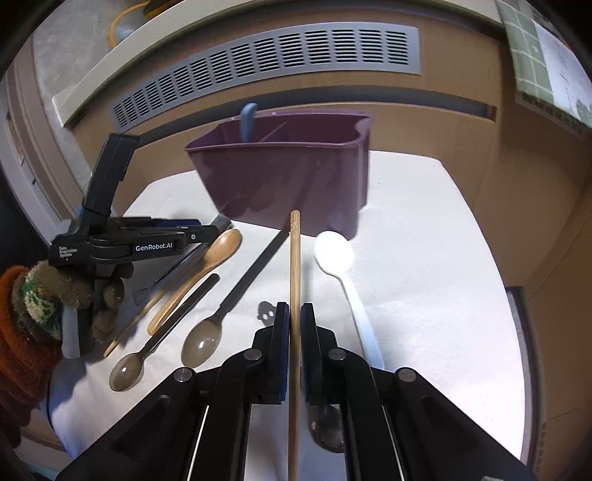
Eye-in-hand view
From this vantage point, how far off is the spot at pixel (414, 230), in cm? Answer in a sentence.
In this image, the depth of the spot at pixel (414, 230) is roughly 22 cm.

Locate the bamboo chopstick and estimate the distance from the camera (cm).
(294, 259), 14 cm

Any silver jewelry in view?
no

